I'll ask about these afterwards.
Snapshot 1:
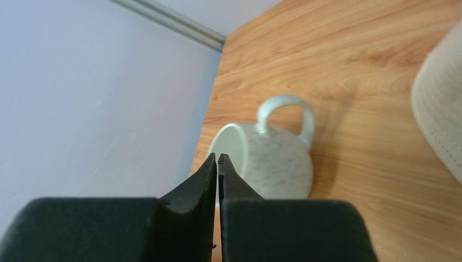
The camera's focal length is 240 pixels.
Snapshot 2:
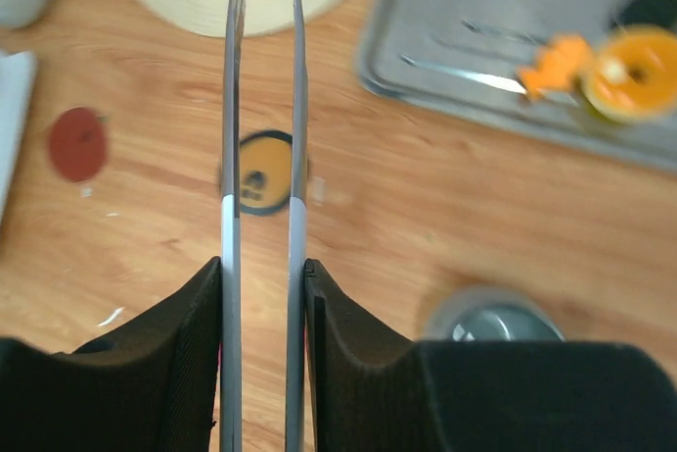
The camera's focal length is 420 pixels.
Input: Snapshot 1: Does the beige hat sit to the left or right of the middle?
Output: Right.
